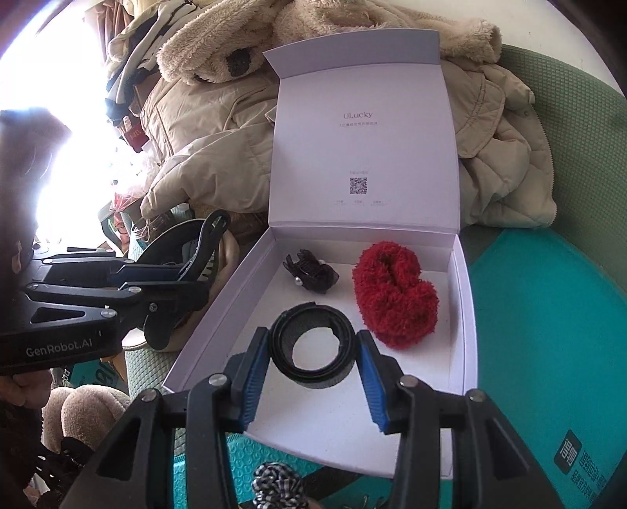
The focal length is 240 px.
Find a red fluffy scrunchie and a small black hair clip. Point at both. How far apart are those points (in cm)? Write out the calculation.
Red fluffy scrunchie: at (394, 293), depth ≈ 19.0 cm
Small black hair clip: at (311, 270), depth ≈ 26.9 cm
Gap in the image plane ≈ 7.1 cm
Depth gap = 26.9 - 19.0 = 7.9 cm
Total distance = sqrt(gap in the image plane^2 + depth gap^2) = sqrt(7.1^2 + 7.9^2) = 10.6 cm
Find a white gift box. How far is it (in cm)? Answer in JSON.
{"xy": [219, 333], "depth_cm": 22.1}
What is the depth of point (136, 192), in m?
0.355
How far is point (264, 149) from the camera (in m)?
0.289
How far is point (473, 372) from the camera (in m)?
0.121
